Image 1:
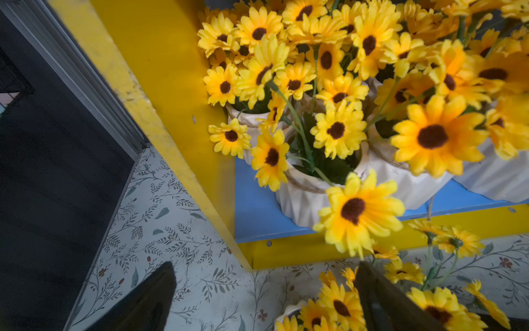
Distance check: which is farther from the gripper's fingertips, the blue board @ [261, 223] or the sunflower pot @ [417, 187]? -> the sunflower pot
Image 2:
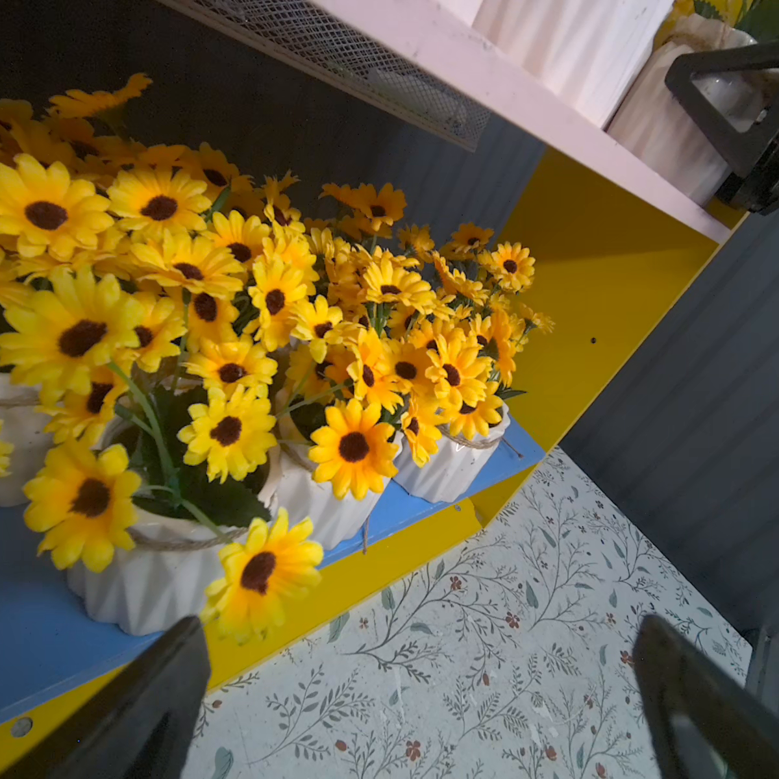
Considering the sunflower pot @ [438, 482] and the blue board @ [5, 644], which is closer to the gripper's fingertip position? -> the blue board
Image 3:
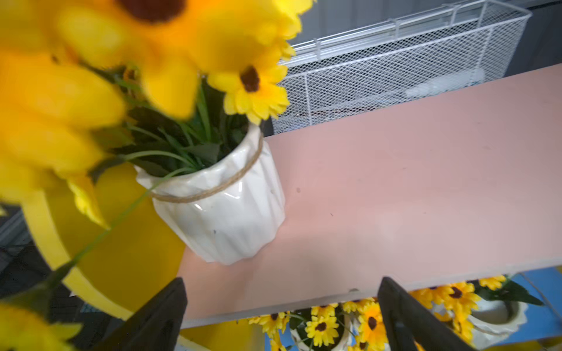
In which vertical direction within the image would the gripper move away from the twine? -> down
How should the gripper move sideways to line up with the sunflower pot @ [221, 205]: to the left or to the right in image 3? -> left
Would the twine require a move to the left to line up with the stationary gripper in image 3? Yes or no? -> no
